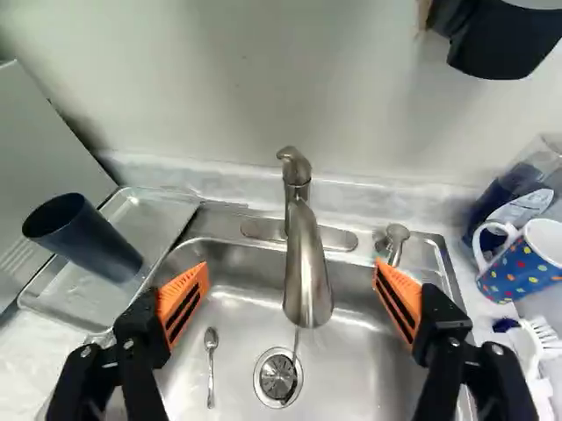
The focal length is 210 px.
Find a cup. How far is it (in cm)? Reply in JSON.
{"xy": [88, 242], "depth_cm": 31.4}
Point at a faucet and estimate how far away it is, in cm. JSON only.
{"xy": [307, 263], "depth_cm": 19.9}
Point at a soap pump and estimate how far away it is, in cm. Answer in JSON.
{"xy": [394, 242], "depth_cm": 38.0}
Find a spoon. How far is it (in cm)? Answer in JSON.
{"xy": [211, 364], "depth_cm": 48.3}
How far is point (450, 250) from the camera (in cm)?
42.1
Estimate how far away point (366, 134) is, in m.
0.372
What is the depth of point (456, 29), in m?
0.205
